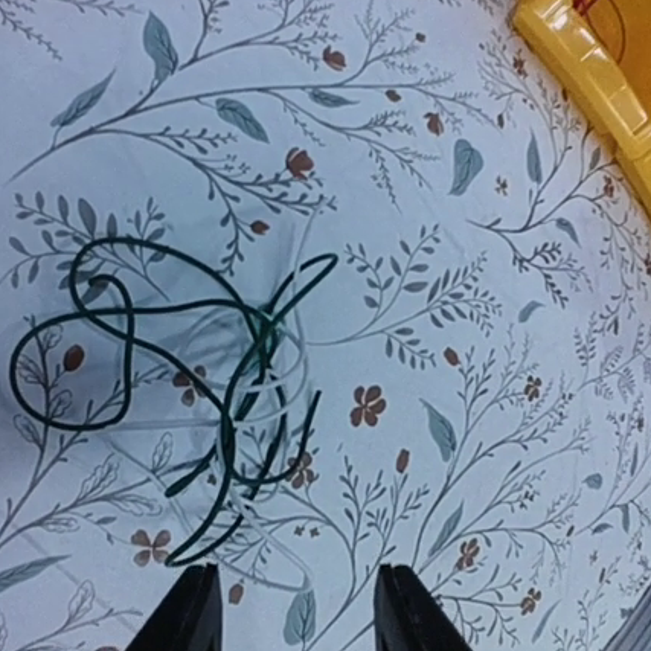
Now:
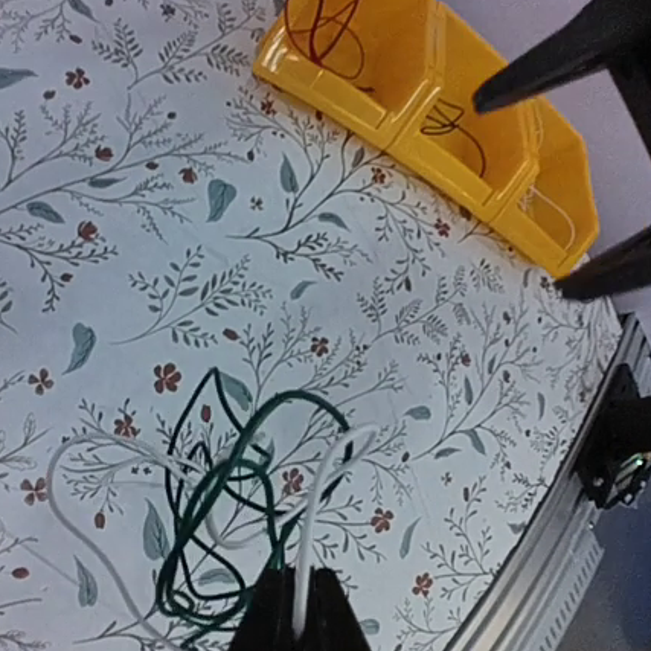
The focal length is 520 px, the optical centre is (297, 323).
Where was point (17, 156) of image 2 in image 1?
[211, 25]
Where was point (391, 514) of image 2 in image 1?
[539, 595]
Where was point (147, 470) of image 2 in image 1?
[314, 531]
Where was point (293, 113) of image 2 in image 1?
[542, 83]
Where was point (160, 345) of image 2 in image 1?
[369, 357]
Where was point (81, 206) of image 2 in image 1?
[296, 124]
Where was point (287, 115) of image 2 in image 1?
[536, 82]
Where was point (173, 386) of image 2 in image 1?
[372, 418]
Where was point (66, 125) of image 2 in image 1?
[287, 4]
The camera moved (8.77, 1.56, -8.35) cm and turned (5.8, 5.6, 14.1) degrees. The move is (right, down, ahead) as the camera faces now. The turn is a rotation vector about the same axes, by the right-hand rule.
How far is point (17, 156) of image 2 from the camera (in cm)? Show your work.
Match in image 1: (211, 25)
Lens distortion: too large to triangulate
Estimated depth ≈ 25.8 cm
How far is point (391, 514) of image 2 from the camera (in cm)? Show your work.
Match in image 1: (539, 595)
Lens distortion: too large to triangulate
Estimated depth ≈ 32.8 cm
